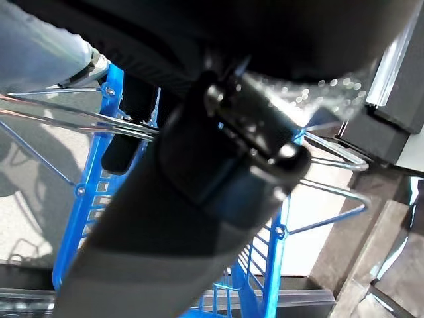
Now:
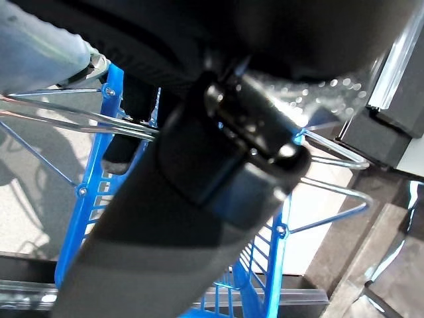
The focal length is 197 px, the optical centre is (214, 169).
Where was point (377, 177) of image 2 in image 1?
[377, 175]
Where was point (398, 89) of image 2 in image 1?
[394, 86]
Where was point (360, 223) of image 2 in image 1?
[362, 221]
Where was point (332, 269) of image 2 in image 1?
[337, 268]
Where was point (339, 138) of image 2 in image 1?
[338, 136]
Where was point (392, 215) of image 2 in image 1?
[394, 212]
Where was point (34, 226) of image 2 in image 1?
[35, 233]
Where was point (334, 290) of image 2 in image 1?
[340, 290]
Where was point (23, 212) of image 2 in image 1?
[24, 220]
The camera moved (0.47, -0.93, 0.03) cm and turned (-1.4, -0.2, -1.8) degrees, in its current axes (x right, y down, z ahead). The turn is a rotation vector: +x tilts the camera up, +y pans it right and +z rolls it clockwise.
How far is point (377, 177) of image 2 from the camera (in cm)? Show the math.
In image 1: (377, 175)
Lens distortion: small
Corrected for the turn = (377, 175) rotated by (1.4, 0.2, 1.8) degrees = (378, 175)
Disparity in y = 175 - 177 = -2 px, too small to triangulate
Estimated depth ≈ 74.2 cm
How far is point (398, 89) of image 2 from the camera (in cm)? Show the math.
In image 1: (394, 86)
Lens distortion: small
Corrected for the turn = (394, 86) rotated by (1.4, 0.2, 1.8) degrees = (400, 86)
Disparity in y = 86 - 89 = -3 px, too small to triangulate
Estimated depth ≈ 49.0 cm
